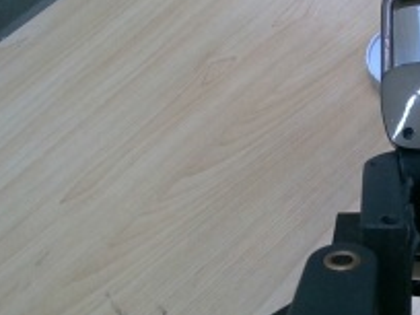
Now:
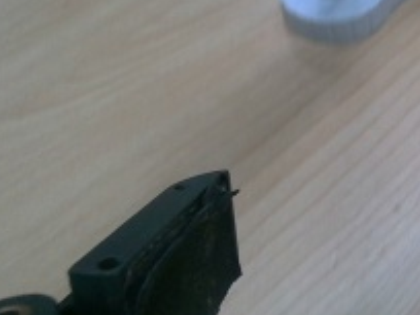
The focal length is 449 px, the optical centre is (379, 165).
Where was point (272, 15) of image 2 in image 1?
[362, 81]
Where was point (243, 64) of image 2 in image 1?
[346, 123]
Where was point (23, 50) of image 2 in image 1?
[181, 123]
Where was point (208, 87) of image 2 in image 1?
[324, 143]
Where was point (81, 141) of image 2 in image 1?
[239, 191]
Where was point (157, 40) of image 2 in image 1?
[278, 108]
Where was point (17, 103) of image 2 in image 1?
[187, 165]
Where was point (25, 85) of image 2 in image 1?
[189, 150]
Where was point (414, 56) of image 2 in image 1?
out of view
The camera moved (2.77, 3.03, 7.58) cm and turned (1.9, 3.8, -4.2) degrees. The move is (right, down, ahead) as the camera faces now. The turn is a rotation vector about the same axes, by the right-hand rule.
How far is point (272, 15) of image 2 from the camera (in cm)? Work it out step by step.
In image 1: (362, 81)
Lens distortion: small
Without the rotation = (362, 81) rotated by (-1.9, -3.8, 4.2) degrees = (338, 94)
Parallax in y = 94 - 15 = 79 px
Pixels from centre = 94 - 165 = -71 px
Depth = (focal length * move down - pixels from centre * move ahead) / parallax = (449 * 3.03 - (-71) * 7.58) / 79 = (1360.47 - (-538.18)) / 79 = 1898.65 / 79 = 24.0 cm
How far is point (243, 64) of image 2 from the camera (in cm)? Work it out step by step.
In image 1: (346, 123)
Lens distortion: small
Without the rotation = (346, 123) rotated by (-1.9, -3.8, 4.2) degrees = (319, 134)
Parallax in x = 319 - 243 = 76 px
Pixels from centre = 319 - 379 = -60 px
Depth = (focal length * move right - pixels from centre * move ahead) / parallax = (449 * 2.77 - (-60) * 7.58) / 76 = (1243.73 - (-454.8)) / 76 = 1698.53 / 76 = 22.3 cm
